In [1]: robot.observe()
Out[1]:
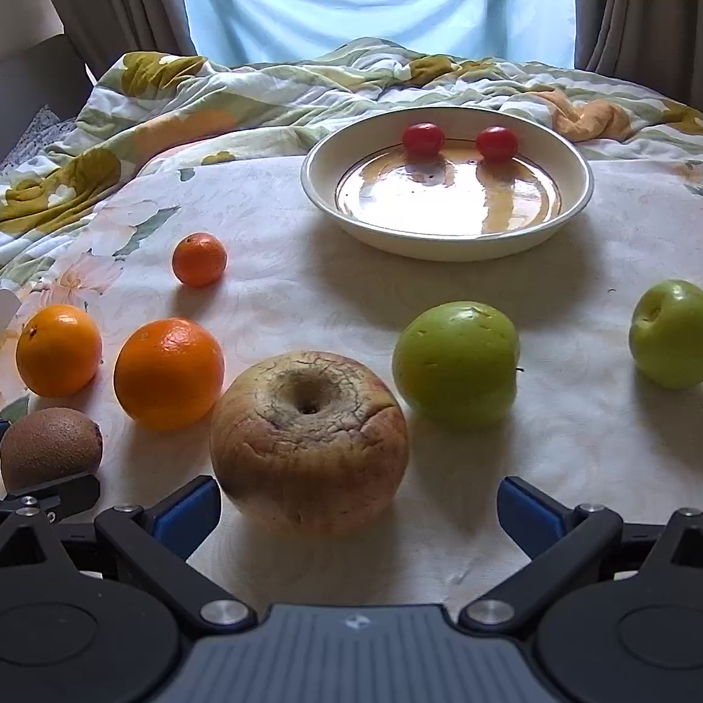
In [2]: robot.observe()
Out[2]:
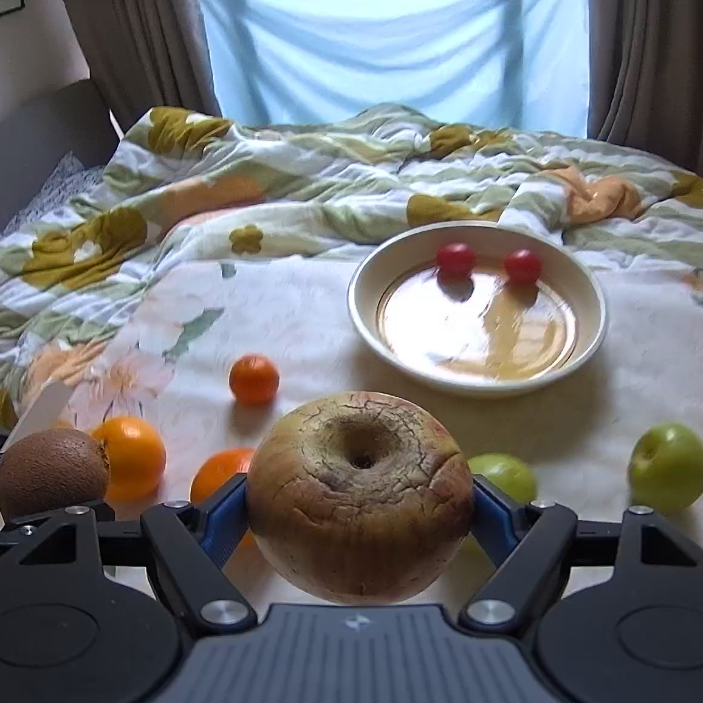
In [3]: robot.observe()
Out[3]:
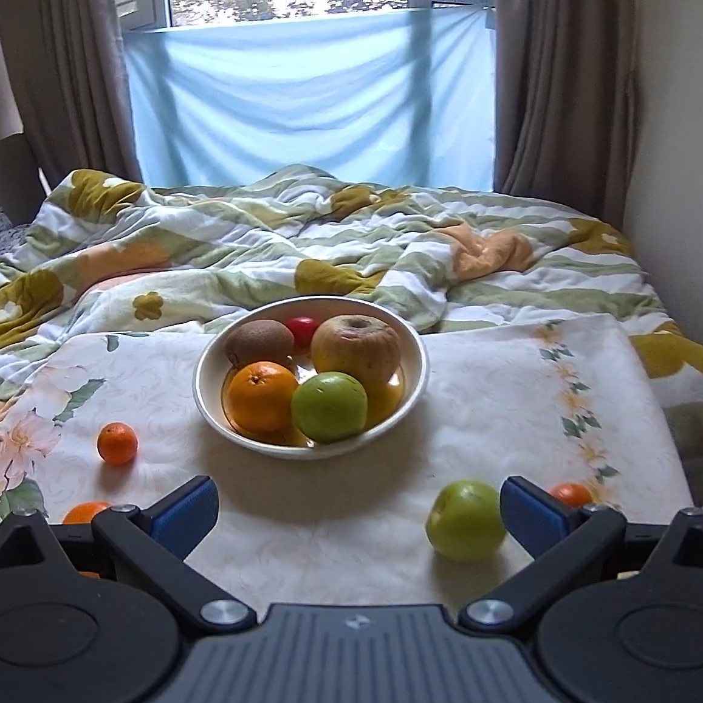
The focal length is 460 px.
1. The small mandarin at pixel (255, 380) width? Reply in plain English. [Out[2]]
That'd be about 3.7 cm.
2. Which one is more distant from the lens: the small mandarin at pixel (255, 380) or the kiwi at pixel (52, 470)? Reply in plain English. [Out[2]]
The small mandarin, by depth.
